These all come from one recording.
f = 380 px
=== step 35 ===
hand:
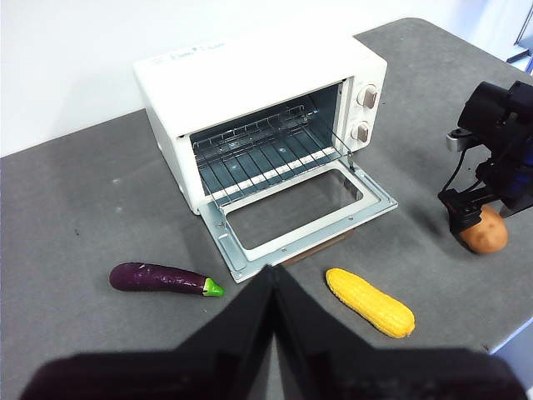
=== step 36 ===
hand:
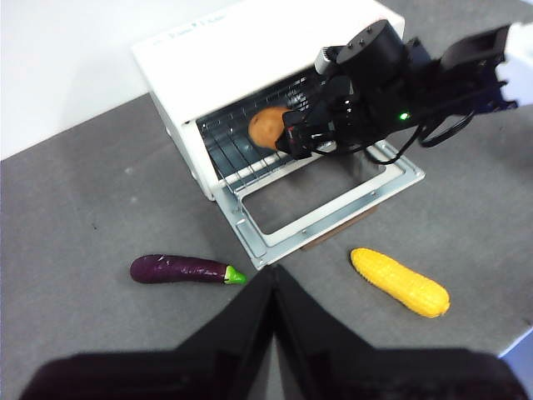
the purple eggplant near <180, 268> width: 36 mm.
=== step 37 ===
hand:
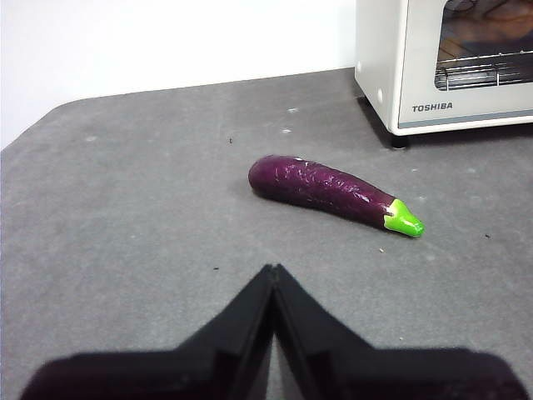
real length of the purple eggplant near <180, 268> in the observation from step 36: 160 mm.
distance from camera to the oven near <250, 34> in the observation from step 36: 552 mm.
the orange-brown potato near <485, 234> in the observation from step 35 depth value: 567 mm.
